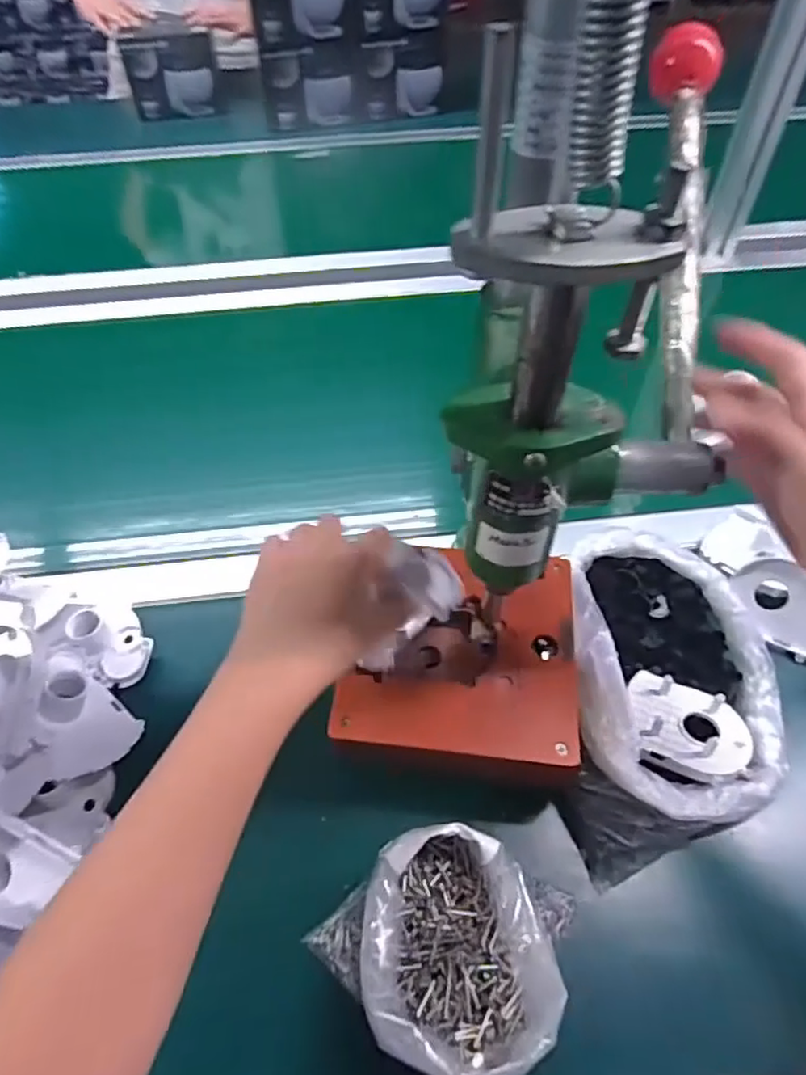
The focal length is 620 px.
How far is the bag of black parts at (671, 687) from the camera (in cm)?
43.4
